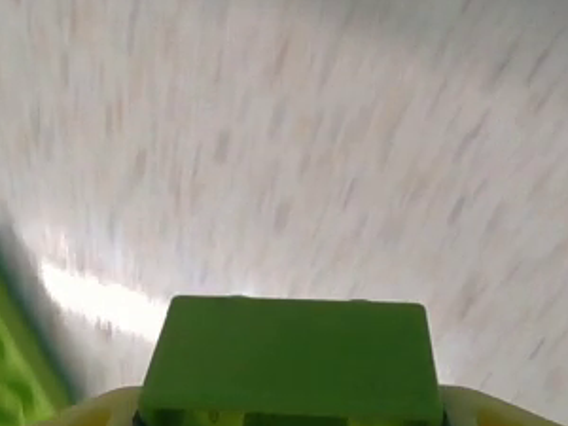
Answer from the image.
Question: What depth does the camera see the point at column 247, row 372 at? Roughly is fine. Tell me briefly.
Answer: The depth is 9 centimeters.

Question: Estimate how far from the lens the point at column 27, row 288 is. Roughly is fine. Tell me briefly.
Answer: Looks like 21 centimeters.

Question: How much farther than the green brick @ column 290, row 394 is the point at column 479, row 328 from the camera? Roughly is fine. Tell me briefly.
Answer: Around 12 centimeters deeper.

Question: Can you tell how far the point at column 394, row 423 is from the camera? Roughly is fine. Tell me briefly.
Answer: 9 centimeters.

Question: Could you tell me how far apart the point at column 449, row 298 and the green brick @ column 290, row 394 really are? Roughly is fine. Tell me briefly.
Answer: Just about 12 centimeters.

